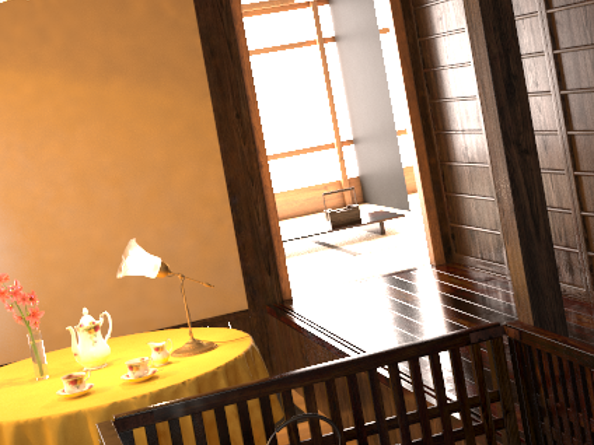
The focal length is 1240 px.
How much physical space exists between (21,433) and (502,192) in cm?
202

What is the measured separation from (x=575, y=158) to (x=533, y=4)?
766 millimetres

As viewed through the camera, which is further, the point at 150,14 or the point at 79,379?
the point at 150,14

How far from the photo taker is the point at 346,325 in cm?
641

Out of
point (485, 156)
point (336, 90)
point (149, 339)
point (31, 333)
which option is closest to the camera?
point (31, 333)

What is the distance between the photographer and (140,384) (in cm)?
477

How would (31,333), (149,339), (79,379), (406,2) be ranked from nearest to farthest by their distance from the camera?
1. (79,379)
2. (31,333)
3. (149,339)
4. (406,2)

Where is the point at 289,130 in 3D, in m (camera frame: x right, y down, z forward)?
(-0.10, -1.19, 16.05)

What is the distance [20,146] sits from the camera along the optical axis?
703 centimetres

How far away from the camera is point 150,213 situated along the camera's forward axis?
7232 mm

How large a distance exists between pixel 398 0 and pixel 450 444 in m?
4.44

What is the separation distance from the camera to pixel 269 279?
7.42 meters

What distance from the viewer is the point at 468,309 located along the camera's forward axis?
6.23 metres

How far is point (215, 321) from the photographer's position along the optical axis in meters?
7.36

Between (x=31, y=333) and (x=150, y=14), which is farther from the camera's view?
(x=150, y=14)

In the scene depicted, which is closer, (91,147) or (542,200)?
(542,200)

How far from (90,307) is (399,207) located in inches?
170

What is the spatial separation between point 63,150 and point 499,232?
250 centimetres

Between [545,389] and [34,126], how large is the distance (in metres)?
4.34

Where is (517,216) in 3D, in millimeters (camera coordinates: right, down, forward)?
(640, -18, 3584)

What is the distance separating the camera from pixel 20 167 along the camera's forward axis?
7036 millimetres

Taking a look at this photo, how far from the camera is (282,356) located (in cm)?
725

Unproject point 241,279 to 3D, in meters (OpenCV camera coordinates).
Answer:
(-0.32, 0.33, 7.39)
